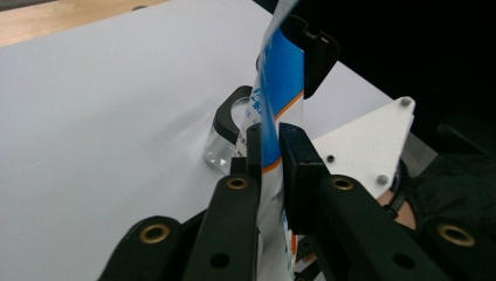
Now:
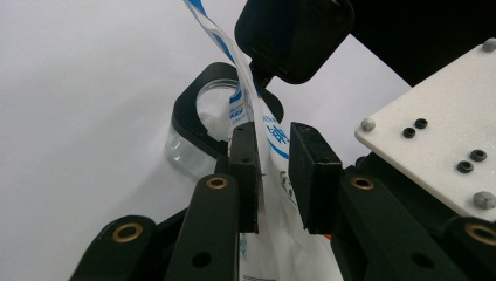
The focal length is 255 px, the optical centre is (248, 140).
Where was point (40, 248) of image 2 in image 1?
[117, 219]
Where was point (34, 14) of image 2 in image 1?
[111, 59]
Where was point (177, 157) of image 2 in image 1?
[213, 159]
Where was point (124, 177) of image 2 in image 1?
[174, 172]
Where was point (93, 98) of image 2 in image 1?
[150, 116]
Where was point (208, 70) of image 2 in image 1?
[238, 91]
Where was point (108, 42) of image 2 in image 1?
[160, 77]
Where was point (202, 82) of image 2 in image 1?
[235, 98]
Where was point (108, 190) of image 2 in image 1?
[162, 181]
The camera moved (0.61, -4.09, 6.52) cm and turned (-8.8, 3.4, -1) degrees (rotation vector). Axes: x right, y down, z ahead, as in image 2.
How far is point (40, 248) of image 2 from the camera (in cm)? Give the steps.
In image 1: (117, 219)
Lens distortion: small
Corrected for the turn = (117, 219) rotated by (8.8, -3.4, 1) degrees = (101, 177)
Disparity in y = 177 - 248 = -71 px
Pixels from centre = 177 - 140 = 37 px
Depth = (focal length * move down - pixels from centre * move ahead) / disparity = (255 * (-4.09) - 37 * 6.52) / (-71) = (-1042.95 - 241.24) / (-71) = -1284.19 / (-71) = 18.1 cm
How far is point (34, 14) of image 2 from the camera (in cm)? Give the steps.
In image 1: (111, 59)
Lens distortion: small
Corrected for the turn = (111, 59) rotated by (8.8, -3.4, 1) degrees = (83, 6)
Disparity in x = 83 - 34 = 49 px
Pixels from centre = 83 - 248 = -165 px
Depth = (focal length * move right - pixels from centre * move ahead) / disparity = (255 * 0.61 - (-165) * 6.52) / 49 = (155.55 - (-1075.8)) / 49 = 1231.35 / 49 = 25.1 cm
